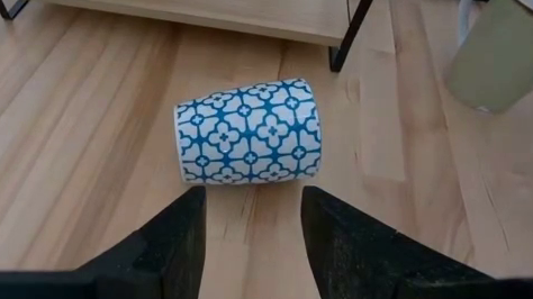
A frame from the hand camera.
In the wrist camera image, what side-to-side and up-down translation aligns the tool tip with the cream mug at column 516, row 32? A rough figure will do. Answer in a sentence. The gripper is lined up with the cream mug at column 516, row 32 once it moves 0.25 m right and 0.04 m up.
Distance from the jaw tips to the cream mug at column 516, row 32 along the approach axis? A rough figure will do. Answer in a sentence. Counting only the direction the gripper points, the cream mug at column 516, row 32 is ahead of the jaw tips by 0.25 m.
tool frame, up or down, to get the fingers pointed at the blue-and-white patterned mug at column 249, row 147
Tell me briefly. You'd move down.
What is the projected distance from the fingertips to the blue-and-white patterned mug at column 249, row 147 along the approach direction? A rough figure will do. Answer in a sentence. Along where the gripper points, the separation between its tips and the blue-and-white patterned mug at column 249, row 147 is 0.15 m.
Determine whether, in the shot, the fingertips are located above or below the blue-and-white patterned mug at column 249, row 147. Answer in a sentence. The fingertips appear below the blue-and-white patterned mug at column 249, row 147 in the shot.
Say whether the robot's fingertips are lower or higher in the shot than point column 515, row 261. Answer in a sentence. In the shot, the robot's fingertips appear higher than point column 515, row 261.
